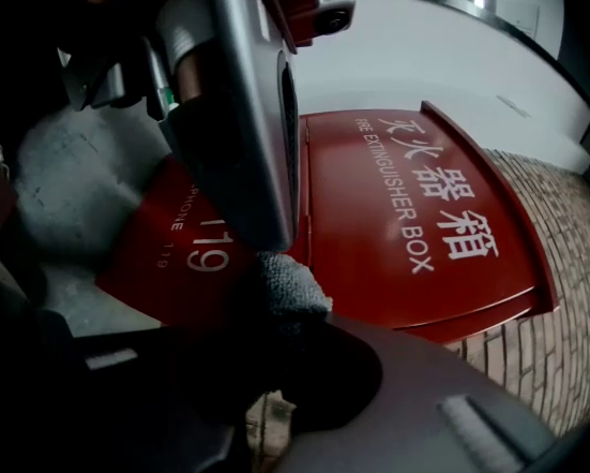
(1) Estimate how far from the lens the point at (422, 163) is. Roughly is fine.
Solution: Depth: 15 centimetres.
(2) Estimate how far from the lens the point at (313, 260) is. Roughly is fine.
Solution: Depth: 12 centimetres.
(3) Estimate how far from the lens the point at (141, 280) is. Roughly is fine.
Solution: Depth: 14 centimetres.
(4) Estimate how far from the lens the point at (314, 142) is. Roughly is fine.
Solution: Depth: 20 centimetres.
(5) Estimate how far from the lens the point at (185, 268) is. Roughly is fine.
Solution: Depth: 14 centimetres.
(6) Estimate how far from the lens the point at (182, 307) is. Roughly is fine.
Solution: Depth: 12 centimetres.
